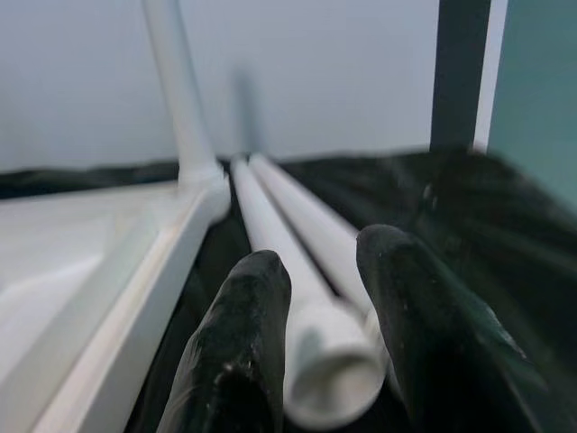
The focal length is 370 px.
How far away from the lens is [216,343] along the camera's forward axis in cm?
6.1

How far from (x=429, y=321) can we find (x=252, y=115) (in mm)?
562

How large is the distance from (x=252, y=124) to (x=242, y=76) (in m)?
0.08

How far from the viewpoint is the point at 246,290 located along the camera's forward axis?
0.07 metres

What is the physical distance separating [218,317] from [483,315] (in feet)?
0.15

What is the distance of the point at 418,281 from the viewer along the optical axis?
6.8 cm

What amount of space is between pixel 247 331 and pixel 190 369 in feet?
0.04

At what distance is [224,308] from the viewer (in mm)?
68

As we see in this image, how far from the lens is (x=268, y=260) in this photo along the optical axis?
92 mm

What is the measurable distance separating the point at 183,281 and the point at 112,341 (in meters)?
0.08

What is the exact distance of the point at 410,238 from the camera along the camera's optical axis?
8.5cm

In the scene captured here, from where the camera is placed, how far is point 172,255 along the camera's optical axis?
0.22m

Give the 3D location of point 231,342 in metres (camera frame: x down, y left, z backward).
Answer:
(0.022, 0.010, -0.061)

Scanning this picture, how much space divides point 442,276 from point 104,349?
0.14 metres

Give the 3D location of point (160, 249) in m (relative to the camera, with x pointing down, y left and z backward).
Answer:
(0.022, 0.079, -0.224)

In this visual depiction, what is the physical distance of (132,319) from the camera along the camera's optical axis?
16.5 cm

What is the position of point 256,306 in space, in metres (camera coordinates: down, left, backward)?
(0.018, 0.006, -0.069)

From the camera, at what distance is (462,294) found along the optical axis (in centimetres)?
6.5
